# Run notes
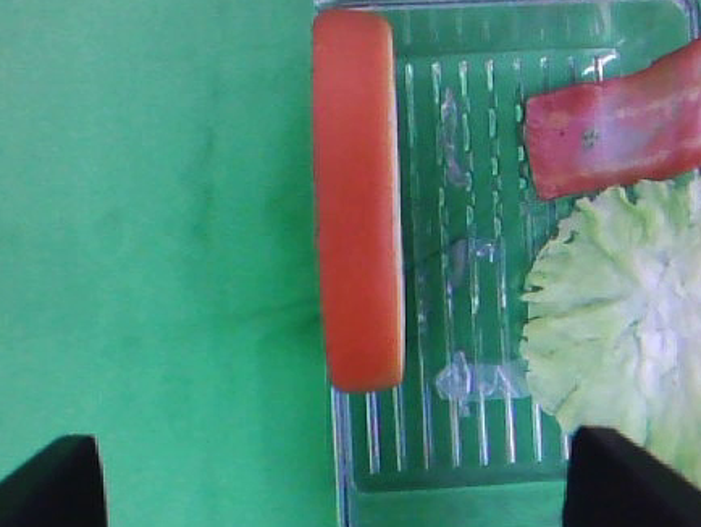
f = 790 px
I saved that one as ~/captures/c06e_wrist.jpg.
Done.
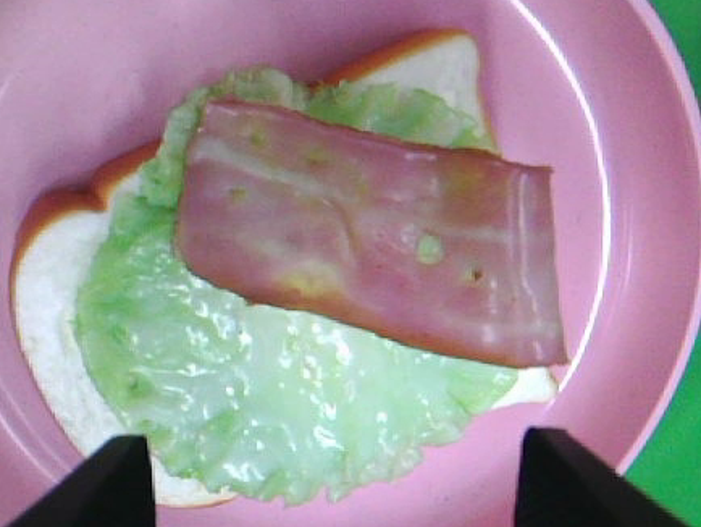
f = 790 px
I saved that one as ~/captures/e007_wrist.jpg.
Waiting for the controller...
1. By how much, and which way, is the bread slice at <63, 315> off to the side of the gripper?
Left by 2.5 inches
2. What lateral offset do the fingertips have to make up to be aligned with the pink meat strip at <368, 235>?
Right by 0.4 inches
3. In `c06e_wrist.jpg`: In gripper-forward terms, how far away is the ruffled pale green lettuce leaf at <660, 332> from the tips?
6.7 inches
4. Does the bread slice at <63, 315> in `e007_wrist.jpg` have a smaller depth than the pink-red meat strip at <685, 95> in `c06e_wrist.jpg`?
Yes
